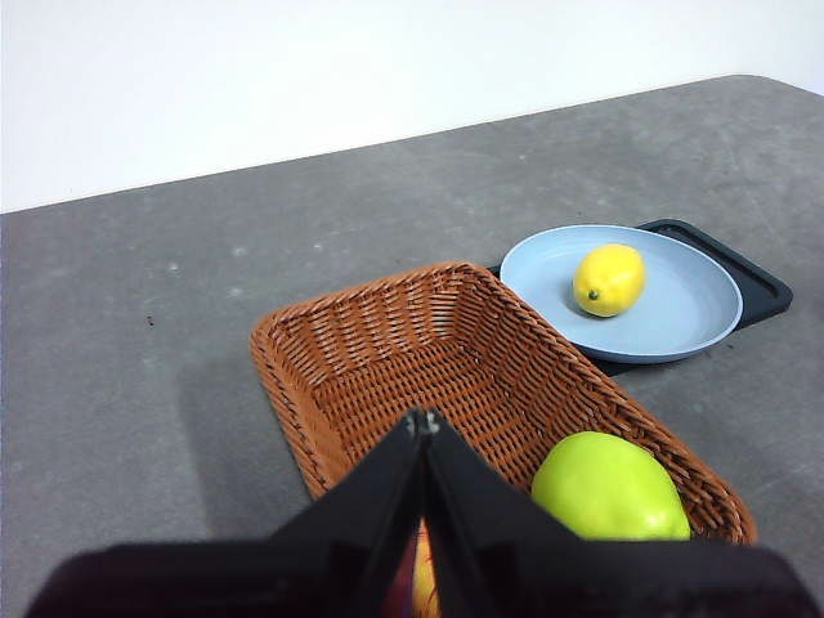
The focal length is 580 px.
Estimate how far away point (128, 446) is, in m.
0.408
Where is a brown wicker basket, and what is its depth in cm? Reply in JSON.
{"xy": [439, 335], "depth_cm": 48.0}
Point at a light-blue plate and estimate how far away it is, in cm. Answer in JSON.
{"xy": [688, 308], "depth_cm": 51.7}
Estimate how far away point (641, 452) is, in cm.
30.9
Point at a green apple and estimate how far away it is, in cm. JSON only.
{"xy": [599, 483], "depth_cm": 29.1}
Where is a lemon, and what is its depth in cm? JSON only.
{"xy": [610, 276], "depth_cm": 48.4}
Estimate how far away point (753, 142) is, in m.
0.814
